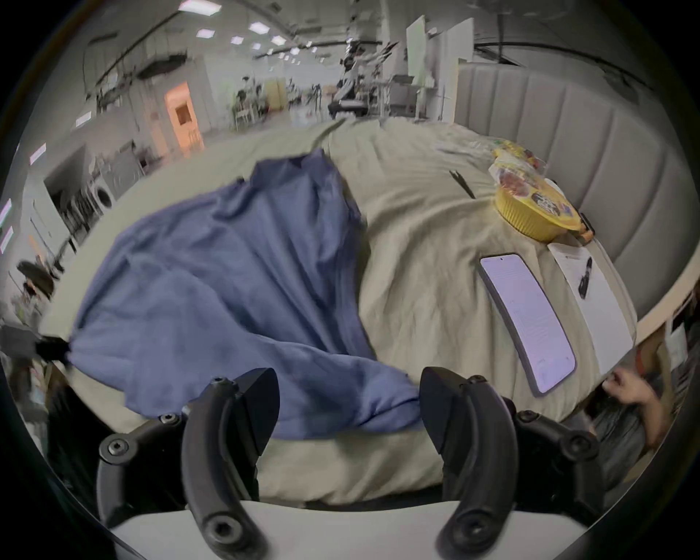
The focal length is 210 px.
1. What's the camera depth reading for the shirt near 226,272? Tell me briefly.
Somewhere near 0.216 metres.
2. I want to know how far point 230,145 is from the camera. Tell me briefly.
Maybe 0.704 metres.
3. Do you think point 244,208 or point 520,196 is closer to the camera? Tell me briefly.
Point 520,196.
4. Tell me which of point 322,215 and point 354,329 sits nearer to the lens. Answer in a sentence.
Point 354,329 is the nearer one.
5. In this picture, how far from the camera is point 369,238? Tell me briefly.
0.234 metres.
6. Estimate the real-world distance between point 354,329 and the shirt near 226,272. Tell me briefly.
Best guess: 0.164 metres.
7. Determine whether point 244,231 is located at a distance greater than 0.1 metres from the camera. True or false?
True.
